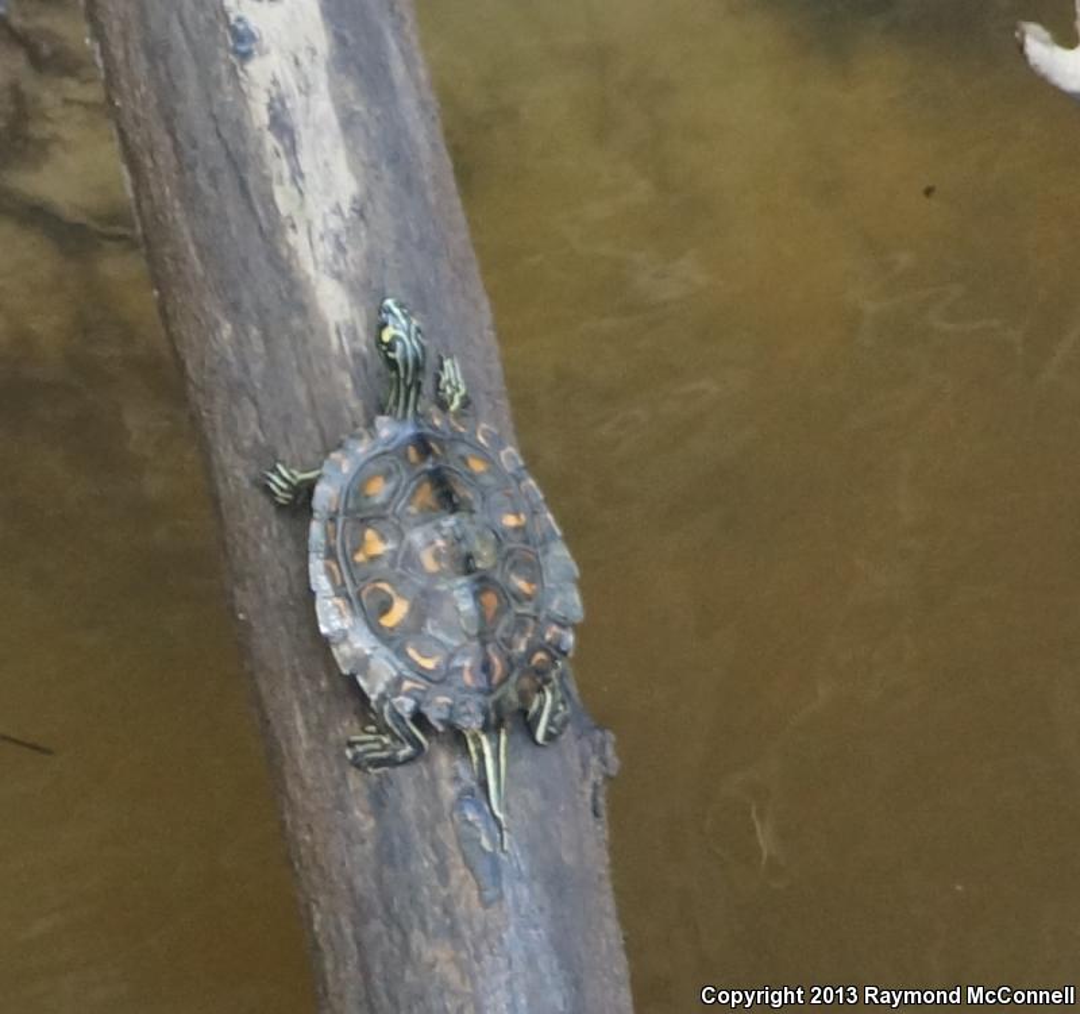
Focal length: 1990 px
| the turtle shell distance from lens | 60 centimetres |
| the spot at (100,23) z-depth | 62 centimetres |
| depth at the spot at (259,602) | 60 centimetres |
| the spot at (478,403) z-depth | 63 centimetres |
| d(the turtle shell at (439,569), the spot at (259,602)) | 5 centimetres |
| camera range to the spot at (185,76) | 60 centimetres |
